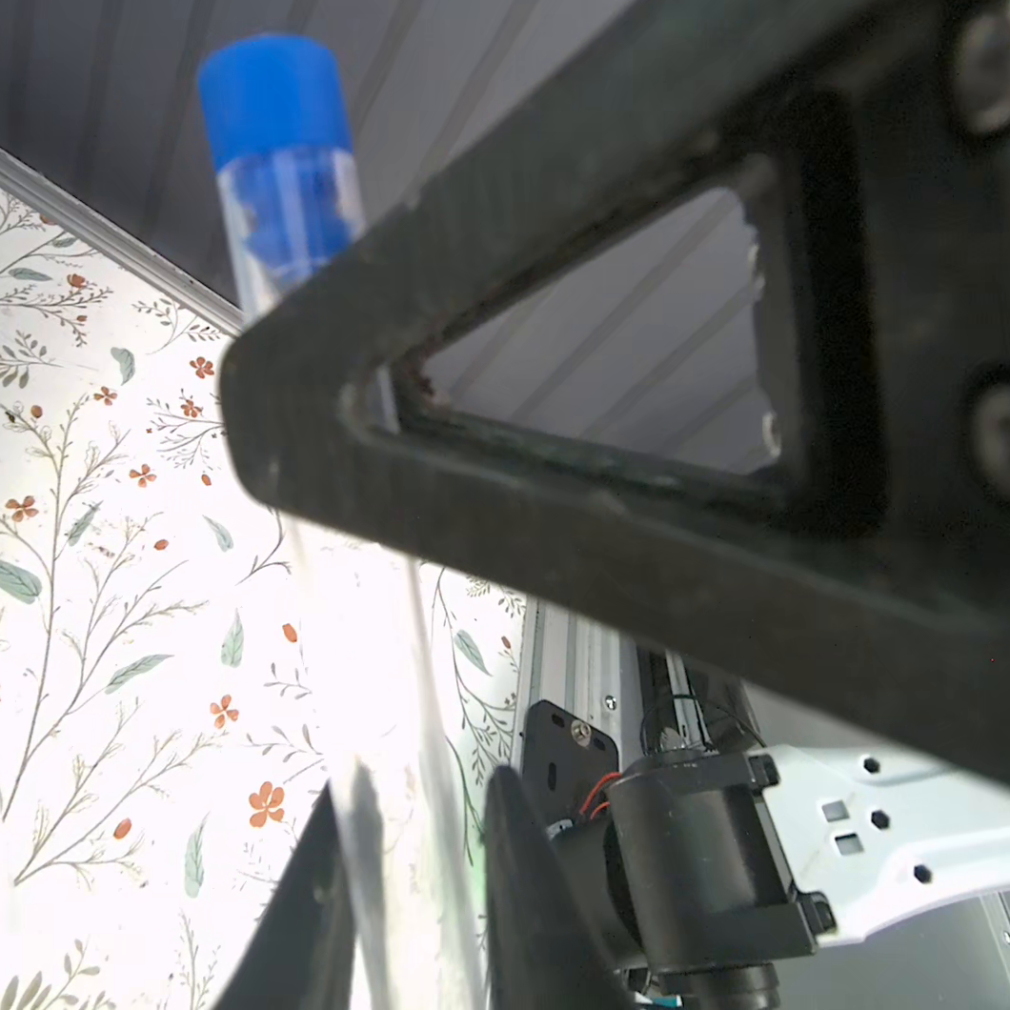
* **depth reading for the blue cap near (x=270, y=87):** 0.065 meters
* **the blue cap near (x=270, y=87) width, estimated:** 0.014 meters
